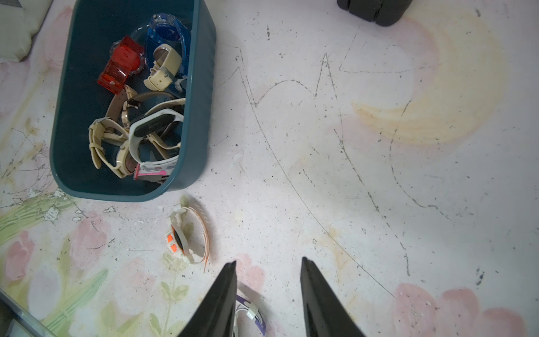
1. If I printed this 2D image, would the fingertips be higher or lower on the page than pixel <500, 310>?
higher
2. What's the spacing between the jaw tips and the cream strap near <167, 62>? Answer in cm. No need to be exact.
22 cm
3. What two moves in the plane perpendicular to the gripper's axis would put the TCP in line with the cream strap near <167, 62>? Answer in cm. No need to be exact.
left 11 cm, up 9 cm
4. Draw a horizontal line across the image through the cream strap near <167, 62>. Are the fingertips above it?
no
